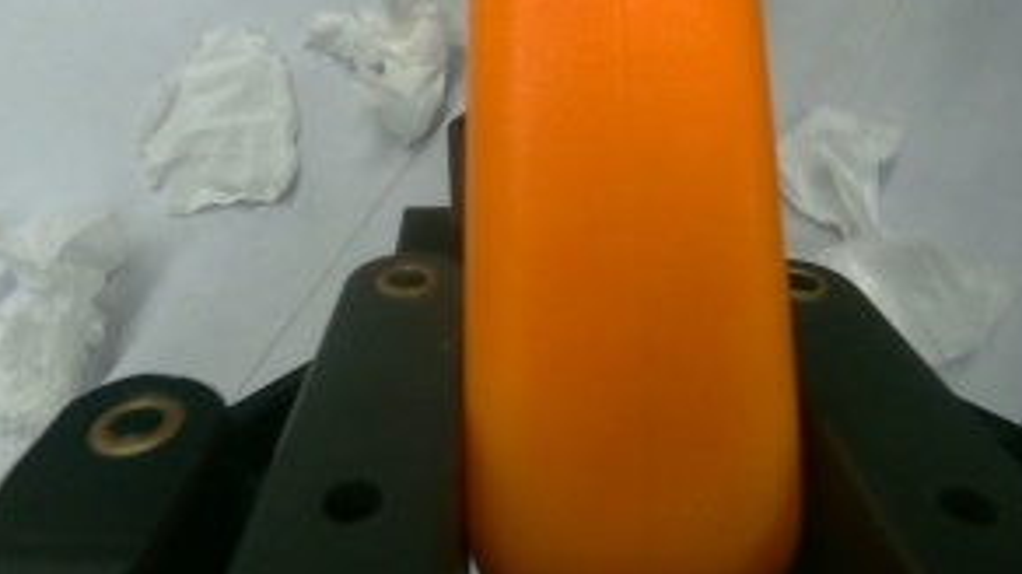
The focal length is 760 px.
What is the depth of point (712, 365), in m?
0.065
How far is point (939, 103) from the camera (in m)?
0.206
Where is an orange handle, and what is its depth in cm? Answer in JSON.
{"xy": [635, 467], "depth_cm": 6.3}
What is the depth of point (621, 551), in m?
0.061
